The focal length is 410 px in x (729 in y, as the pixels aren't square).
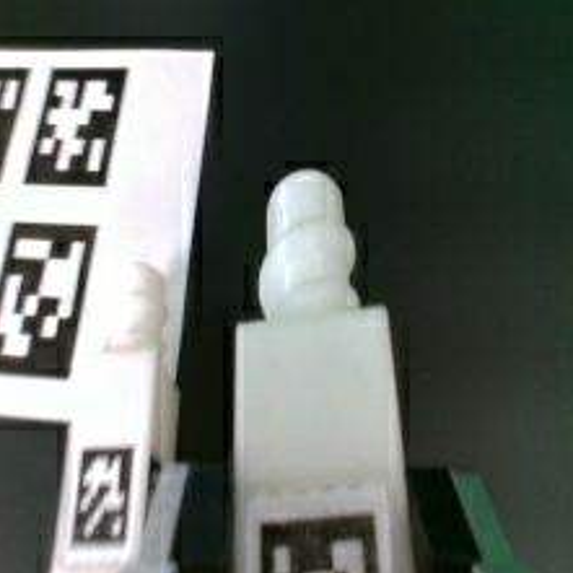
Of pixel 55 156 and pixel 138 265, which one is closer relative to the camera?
pixel 138 265

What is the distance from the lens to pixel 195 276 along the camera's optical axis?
0.634ft

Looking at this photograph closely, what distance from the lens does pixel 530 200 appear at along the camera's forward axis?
0.192 meters

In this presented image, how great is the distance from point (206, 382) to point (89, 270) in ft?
0.216

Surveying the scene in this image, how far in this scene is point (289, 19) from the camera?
9.24 inches

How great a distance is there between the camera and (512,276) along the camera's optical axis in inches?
7.20

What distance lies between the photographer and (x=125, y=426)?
0.142 meters

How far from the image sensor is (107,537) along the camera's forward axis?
0.132 metres

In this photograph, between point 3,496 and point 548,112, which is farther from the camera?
point 548,112

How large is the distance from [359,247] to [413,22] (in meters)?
0.089

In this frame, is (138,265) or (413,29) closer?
(138,265)

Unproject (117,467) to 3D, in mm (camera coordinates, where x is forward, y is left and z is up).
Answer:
(138, 56, -34)

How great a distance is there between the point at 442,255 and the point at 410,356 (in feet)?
0.108

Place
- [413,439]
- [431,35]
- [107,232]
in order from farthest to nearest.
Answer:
[431,35] → [107,232] → [413,439]

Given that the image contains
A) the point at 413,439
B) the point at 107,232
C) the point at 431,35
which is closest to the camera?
the point at 413,439

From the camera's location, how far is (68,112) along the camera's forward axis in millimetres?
222

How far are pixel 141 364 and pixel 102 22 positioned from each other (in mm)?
150

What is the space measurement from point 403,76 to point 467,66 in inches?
1.34

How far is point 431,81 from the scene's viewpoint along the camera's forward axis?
0.215 m

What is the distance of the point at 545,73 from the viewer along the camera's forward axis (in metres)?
0.212

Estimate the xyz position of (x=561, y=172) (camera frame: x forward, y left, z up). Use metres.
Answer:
(0.195, -0.132, 0.031)

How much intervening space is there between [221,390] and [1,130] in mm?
151

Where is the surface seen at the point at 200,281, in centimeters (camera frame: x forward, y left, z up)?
(19.2, 4.0, 0.1)
